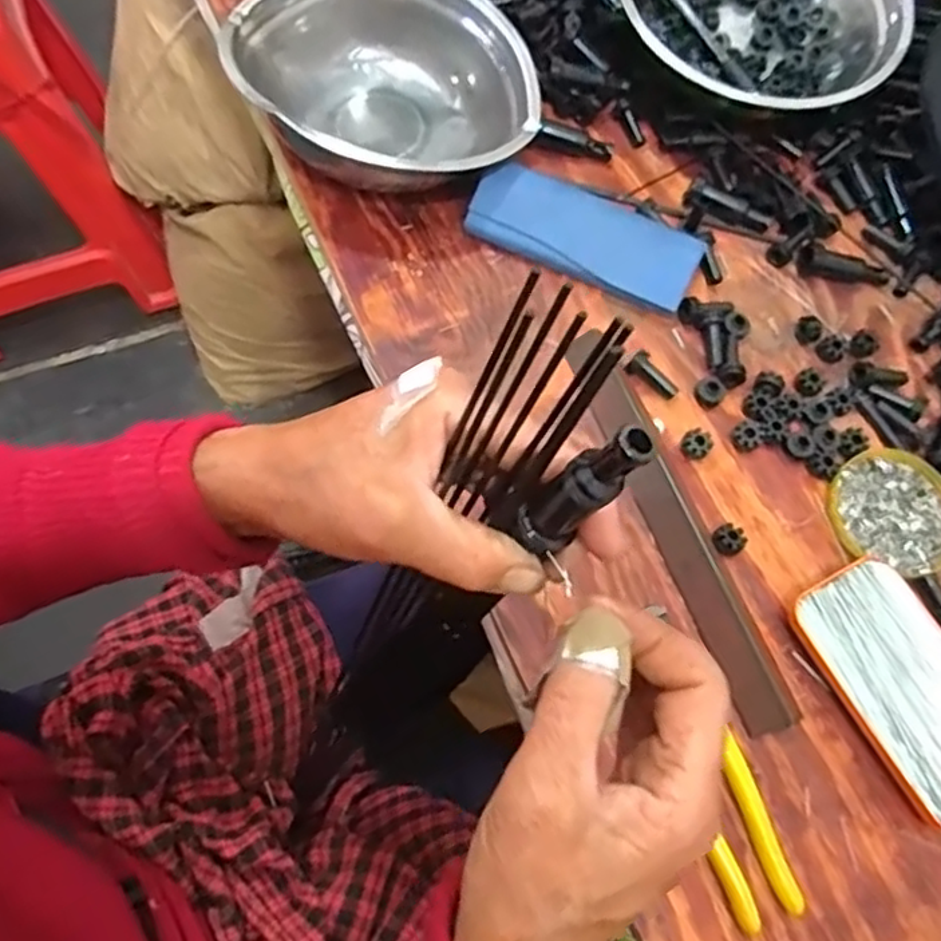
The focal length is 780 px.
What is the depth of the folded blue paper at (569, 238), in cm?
54.4
